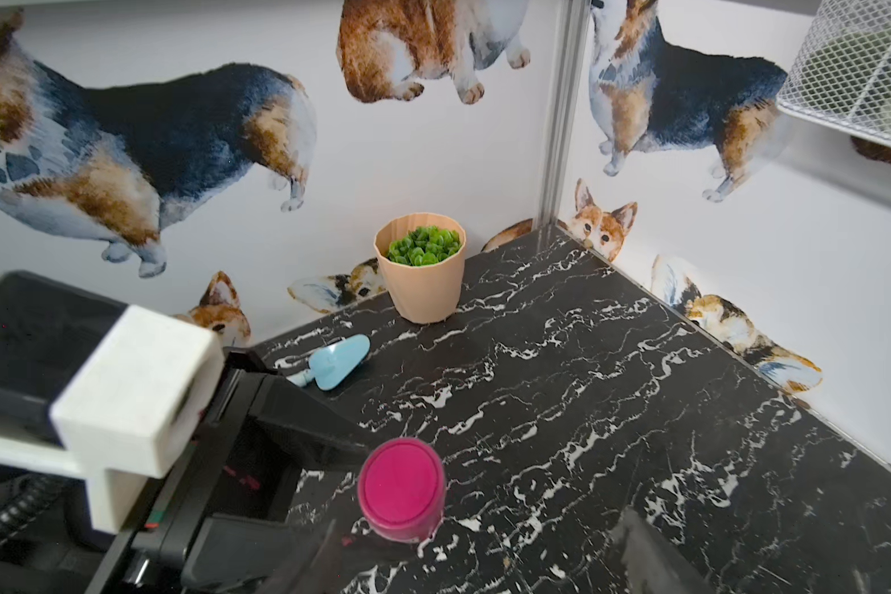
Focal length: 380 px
The lateral offset of the magenta jar from the gripper fingertips is 3.4 centimetres to the left.
The distance between the lens and the magenta jar is 14.9 centimetres.
